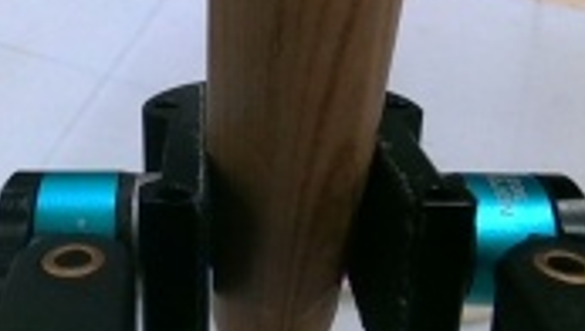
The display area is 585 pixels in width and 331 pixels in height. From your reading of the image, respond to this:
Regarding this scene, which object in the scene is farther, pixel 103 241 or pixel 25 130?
pixel 25 130

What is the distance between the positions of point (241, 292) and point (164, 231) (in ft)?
0.07

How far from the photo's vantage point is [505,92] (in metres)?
0.48

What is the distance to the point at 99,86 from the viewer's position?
45.2 centimetres

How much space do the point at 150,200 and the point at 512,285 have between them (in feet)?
0.12

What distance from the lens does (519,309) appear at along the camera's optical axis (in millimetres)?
72

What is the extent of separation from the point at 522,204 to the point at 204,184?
0.04 m

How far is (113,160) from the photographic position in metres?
0.42

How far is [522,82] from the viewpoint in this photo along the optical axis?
49.1cm

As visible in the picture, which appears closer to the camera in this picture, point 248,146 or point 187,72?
point 248,146

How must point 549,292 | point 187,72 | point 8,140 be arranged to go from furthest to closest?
point 187,72 → point 8,140 → point 549,292

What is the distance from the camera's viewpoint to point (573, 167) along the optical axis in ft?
1.47

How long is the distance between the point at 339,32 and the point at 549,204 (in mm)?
32

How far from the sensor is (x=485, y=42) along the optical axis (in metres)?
0.51

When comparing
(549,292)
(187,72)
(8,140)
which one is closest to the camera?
(549,292)

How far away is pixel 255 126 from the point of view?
0.08 metres

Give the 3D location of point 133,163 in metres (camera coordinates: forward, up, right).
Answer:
(0.417, 0.001, -0.092)

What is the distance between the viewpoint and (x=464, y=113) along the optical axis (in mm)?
470

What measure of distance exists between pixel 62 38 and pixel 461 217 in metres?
0.44

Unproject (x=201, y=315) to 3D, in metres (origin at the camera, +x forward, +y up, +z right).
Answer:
(0.083, -0.017, -0.010)

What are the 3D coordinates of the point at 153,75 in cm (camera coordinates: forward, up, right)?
(46.2, 5.8, -8.9)
